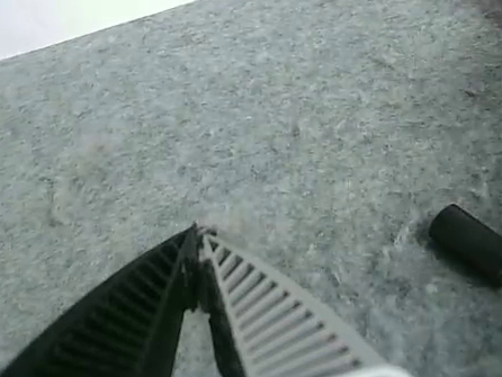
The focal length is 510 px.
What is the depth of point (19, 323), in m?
0.241
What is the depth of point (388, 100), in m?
0.290
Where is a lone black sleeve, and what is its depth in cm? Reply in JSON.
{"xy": [476, 243], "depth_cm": 20.0}
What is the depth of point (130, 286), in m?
0.109
